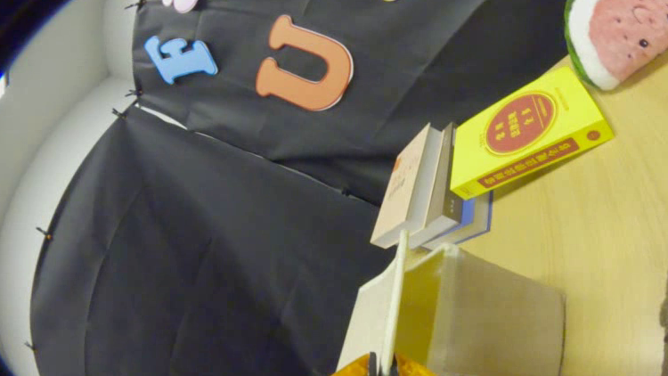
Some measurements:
Where along the depth axis is the yellow book at (529, 132), counting from the camera? Round it. Spell it out.
thirty-four centimetres
Checking: how far is the spot at (175, 259) from my camera right now? Round it. Spell it out.
one hundred centimetres
What distance is the wooden table at (615, 223) from the camera at? Round it. Spell it out.
eighteen centimetres
